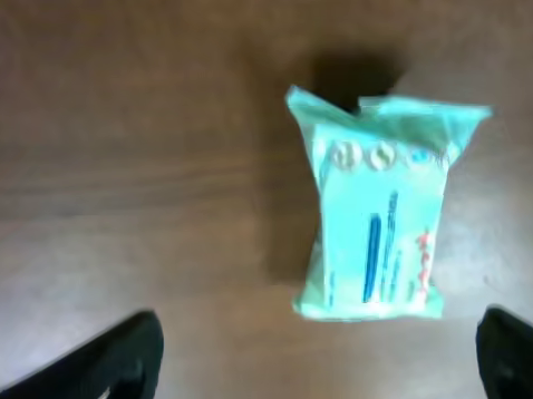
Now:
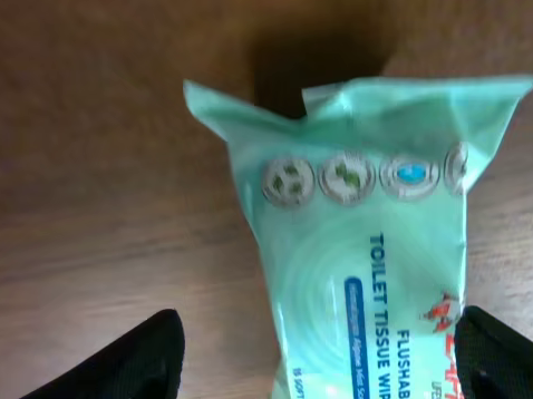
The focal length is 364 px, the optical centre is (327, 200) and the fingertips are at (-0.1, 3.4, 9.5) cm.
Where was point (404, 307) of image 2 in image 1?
[402, 235]
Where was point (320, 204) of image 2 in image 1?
[364, 170]
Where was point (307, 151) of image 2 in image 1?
[359, 137]
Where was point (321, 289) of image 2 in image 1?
[356, 221]
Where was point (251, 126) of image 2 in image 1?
[326, 117]
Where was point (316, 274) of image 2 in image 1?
[354, 212]
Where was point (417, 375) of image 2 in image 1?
[402, 275]
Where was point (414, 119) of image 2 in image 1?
[424, 125]
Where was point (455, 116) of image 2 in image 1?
[445, 126]
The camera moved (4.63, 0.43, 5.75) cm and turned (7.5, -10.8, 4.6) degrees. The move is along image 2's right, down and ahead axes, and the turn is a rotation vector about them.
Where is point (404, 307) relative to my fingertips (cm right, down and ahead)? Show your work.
In image 1: (402, 235)
Lens distortion: small
With the camera's turn undone = (402, 235) rotated by (-7.5, 10.8, -4.6) degrees = (485, 278)
Parallax in x = 485 - 404 = 81 px
Pixels from centre = 485 - 327 = 158 px
Depth = (focal length × move right - pixels from centre × move ahead) / parallax = (364 × 4.63 - 158 × 5.75) / 81 = (1685.32 - 908.5) / 81 = 776.82 / 81 = 9.6 cm
Right of the camera = (x - centre x) × depth / focal length = (404 - 327) × 9.6 / 364 = 2.0 cm
Down from the camera = (y - centre y) × depth / focal length = (307 - 200) × 9.6 / 364 = 2.8 cm
Offset = (right, down, depth) - fingertips = (2.0, 2.8, 9.6) - (-0.1, 3.4, 9.5) = (2.1, -0.6, 0.1) cm
Would the fingertips close on that exact spot? maybe
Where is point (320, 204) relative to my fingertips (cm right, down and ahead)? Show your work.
In image 1: (364, 170)
Lens distortion: small
With the camera's turn undone = (364, 170) rotated by (-7.5, 10.8, -4.6) degrees = (435, 212)
Parallax in x = 435 - 320 = 115 px
Pixels from centre = 435 - 327 = 108 px
Depth = (focal length × move right - pixels from centre × move ahead) / parallax = (364 × 4.63 - 108 × 5.75) / 115 = (1685.32 - 621) / 115 = 1064.32 / 115 = 9.3 cm
Right of the camera = (x - centre x) × depth / focal length = (320 - 327) × 9.3 / 364 = -0.2 cm
Down from the camera = (y - centre y) × depth / focal length = (204 - 200) × 9.3 / 364 = 0.1 cm
Offset = (right, down, depth) - fingertips = (-0.2, 0.1, 9.3) - (-0.1, 3.4, 9.5) = (-0.1, -3.3, -0.2) cm
Would the fingertips close on that exact spot? no
